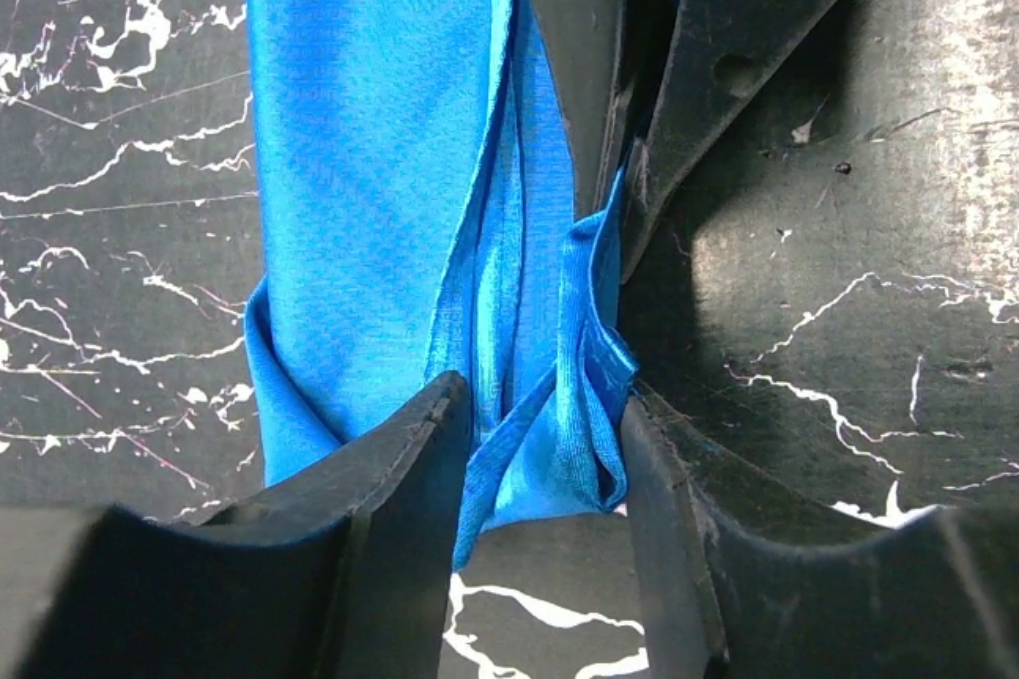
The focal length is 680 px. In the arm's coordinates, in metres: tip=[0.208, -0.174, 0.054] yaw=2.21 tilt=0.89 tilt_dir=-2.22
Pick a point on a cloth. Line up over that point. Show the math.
Cloth: at (440, 273)
Spot straight below the gripper: (541, 388)
Offset right in the picture ~ -0.045 m
Offset up in the picture ~ 0.027 m
Picture right, in the arm's axes = (cos(yaw), sin(yaw)) = (cos(2.21), sin(2.21)) = (-0.597, 0.803)
Picture up, in the arm's axes = (-sin(yaw), cos(yaw)) = (-0.803, -0.597)
Move = offset right * picture right + offset up * picture up = -0.045 * (-0.597, 0.803) + 0.027 * (-0.803, -0.597) = (0.005, -0.052) m
New position = tip + move = (0.208, -0.174) + (0.005, -0.052) = (0.213, -0.226) m
Length of the move = sqrt(0.005**2 + (-0.052)**2) = 0.052 m
Lined up to begin with (within 0.02 m)? 0.052 >= 0.02, so no
